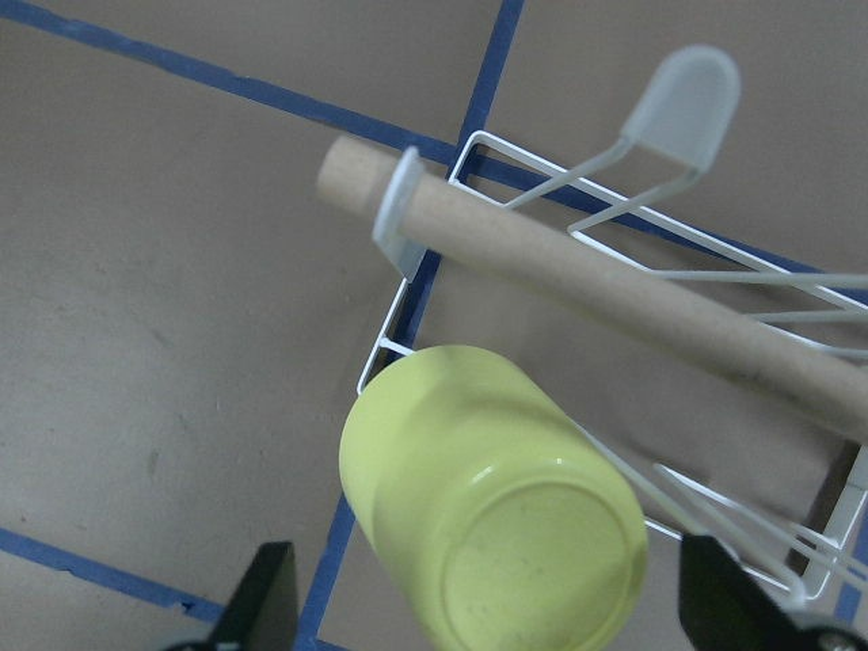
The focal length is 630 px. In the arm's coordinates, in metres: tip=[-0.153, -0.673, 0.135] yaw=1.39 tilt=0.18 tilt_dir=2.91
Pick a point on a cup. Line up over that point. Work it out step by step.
Cup: pixel (507, 532)
Going straight down, the gripper lands at: (483, 552)
Gap right in the picture ≈ 0.003 m
Gap up in the picture ≈ 0.011 m
Picture right, in the arm's axes = (cos(yaw), sin(yaw)) = (cos(1.39), sin(1.39)) = (0.180, 0.984)
Picture up, in the arm's axes = (-sin(yaw), cos(yaw)) = (-0.984, 0.180)
Move = gap right × picture right + gap up × picture up = 0.003 × (0.180, 0.984) + 0.011 × (-0.984, 0.180) = (-0.010, 0.005) m
Target = tip + move = (-0.153, -0.673) + (-0.010, 0.005) = (-0.163, -0.668) m
Length of the move = √((-0.010)² + 0.005²) = 0.011 m
Lined up before the move (within 0.02 m)? 0.011 < 0.02, so yes
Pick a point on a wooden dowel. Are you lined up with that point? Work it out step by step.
Wooden dowel: pixel (498, 243)
Going straight down, the gripper lands at: (483, 552)
Gap right in the picture ≈ 0.001 m
Gap up in the picture ≈ 0.070 m
Picture right, in the arm's axes = (cos(yaw), sin(yaw)) = (cos(1.39), sin(1.39)) = (0.180, 0.984)
Picture up, in the arm's axes = (-sin(yaw), cos(yaw)) = (-0.984, 0.180)
Move = gap right × picture right + gap up × picture up = 0.001 × (0.180, 0.984) + 0.070 × (-0.984, 0.180) = (-0.069, 0.014) m
Target = tip + move = (-0.153, -0.673) + (-0.069, 0.014) = (-0.222, -0.659) m
Length of the move = √((-0.069)² + 0.014²) = 0.070 m
Lined up (within 0.02 m)? 0.070 ≥ 0.02, so no
